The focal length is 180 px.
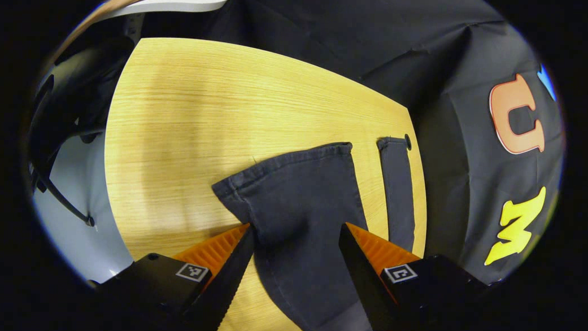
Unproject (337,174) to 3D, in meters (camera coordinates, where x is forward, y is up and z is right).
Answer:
(0.235, -0.014, 0.058)

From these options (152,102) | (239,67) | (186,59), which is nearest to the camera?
(152,102)

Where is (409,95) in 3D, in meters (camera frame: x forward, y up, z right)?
(0.588, 0.329, 0.482)

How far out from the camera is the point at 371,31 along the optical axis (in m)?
0.452

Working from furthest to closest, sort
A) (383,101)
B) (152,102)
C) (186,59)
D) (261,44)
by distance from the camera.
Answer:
(261,44) > (383,101) > (186,59) > (152,102)

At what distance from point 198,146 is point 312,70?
21.6cm

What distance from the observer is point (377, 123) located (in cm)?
33.9

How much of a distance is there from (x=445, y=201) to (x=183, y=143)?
797mm

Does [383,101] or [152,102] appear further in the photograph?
[383,101]

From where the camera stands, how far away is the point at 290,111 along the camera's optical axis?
21.0 centimetres

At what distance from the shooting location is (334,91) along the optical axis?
27.0cm

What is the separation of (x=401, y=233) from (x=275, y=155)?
36.1 centimetres

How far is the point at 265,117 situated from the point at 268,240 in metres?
0.145

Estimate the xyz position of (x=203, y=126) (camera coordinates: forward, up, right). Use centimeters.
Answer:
(14.8, 3.9, -8.4)

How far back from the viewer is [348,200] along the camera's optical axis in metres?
0.240

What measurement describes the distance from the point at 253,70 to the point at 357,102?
0.209m

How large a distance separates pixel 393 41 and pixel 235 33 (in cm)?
66.1

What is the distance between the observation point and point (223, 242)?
113mm

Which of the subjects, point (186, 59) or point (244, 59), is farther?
point (244, 59)

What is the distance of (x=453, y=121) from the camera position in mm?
451

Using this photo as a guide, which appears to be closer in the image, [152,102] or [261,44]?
[152,102]

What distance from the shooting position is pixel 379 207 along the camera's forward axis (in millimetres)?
294

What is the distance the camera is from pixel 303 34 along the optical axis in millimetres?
541
